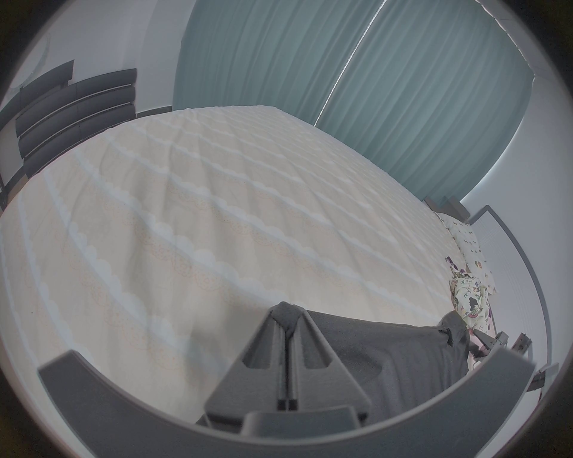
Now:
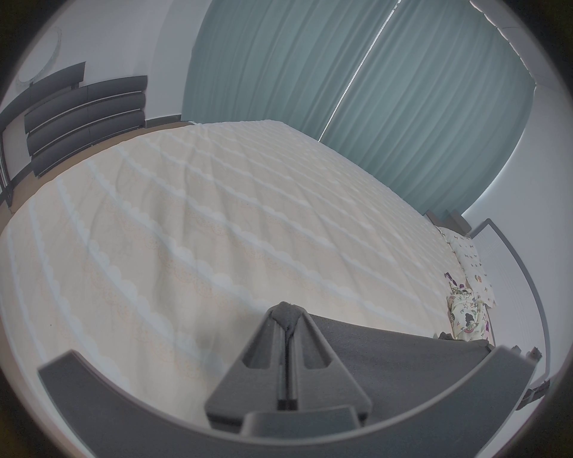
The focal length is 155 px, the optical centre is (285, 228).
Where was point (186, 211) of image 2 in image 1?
[168, 187]
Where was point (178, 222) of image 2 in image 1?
[159, 198]
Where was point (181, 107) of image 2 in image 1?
[171, 99]
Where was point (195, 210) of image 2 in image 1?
[179, 186]
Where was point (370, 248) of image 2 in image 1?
[370, 227]
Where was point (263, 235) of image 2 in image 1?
[252, 209]
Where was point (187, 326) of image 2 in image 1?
[162, 308]
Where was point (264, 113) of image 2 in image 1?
[257, 100]
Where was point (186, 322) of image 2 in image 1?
[161, 303]
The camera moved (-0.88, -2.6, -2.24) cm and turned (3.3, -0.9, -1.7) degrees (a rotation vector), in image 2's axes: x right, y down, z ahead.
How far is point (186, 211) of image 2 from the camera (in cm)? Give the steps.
Match in image 1: (168, 187)
Lens distortion: too large to triangulate
Depth ≈ 20.8 cm
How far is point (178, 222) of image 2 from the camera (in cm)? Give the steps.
Match in image 1: (159, 198)
Lens distortion: too large to triangulate
Depth ≈ 19.2 cm
